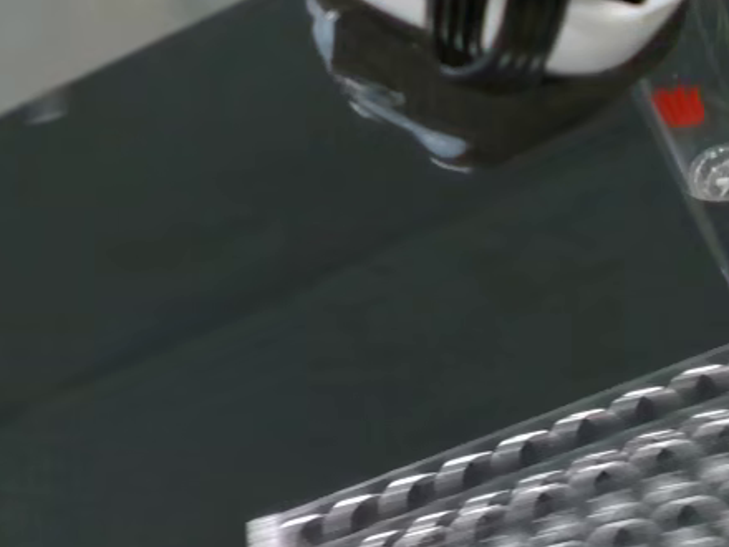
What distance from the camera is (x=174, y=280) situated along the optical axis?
647mm

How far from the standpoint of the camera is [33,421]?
0.612 metres

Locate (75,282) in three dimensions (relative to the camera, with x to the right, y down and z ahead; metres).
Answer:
(-0.190, 0.006, 0.682)

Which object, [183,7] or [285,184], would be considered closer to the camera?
[285,184]

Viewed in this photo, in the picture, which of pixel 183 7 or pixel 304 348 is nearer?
pixel 304 348

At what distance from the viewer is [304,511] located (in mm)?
496

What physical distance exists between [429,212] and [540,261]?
3.33 inches

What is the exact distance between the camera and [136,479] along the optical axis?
21.81 inches

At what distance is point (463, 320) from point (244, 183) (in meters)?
0.213

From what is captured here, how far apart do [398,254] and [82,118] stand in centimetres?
34.0

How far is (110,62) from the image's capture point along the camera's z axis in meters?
0.846

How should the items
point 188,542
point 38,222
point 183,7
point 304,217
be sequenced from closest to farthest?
1. point 188,542
2. point 304,217
3. point 38,222
4. point 183,7

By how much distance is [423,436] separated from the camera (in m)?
0.504

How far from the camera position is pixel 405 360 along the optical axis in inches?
21.21

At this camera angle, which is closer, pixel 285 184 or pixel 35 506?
pixel 35 506

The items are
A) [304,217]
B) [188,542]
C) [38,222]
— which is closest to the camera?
[188,542]

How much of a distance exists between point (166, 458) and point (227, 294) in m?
0.112

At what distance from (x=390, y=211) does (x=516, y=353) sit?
14.2cm

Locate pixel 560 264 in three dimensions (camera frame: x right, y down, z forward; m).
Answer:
(0.106, -0.005, 0.541)

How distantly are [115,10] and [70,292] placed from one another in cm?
37.9

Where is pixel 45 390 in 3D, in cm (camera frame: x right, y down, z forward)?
(-19.2, 7.1, 62.6)

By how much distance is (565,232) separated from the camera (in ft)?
1.817

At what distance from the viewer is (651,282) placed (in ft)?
1.680
